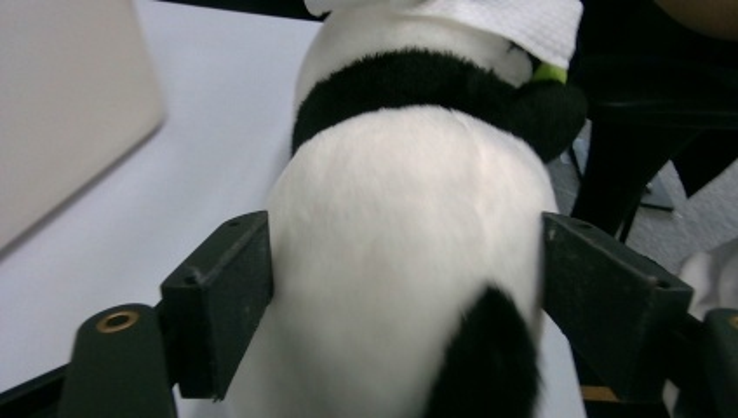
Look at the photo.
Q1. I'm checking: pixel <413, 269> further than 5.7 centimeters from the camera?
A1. Yes.

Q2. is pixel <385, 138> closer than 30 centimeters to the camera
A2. Yes.

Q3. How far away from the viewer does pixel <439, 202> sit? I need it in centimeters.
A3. It's 11.5 centimeters away.

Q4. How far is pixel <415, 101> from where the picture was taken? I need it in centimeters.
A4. That's 16.7 centimeters.

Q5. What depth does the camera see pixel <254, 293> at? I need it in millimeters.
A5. It's 87 millimeters away.

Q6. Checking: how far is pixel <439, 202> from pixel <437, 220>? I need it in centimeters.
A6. Just about 0.6 centimeters.

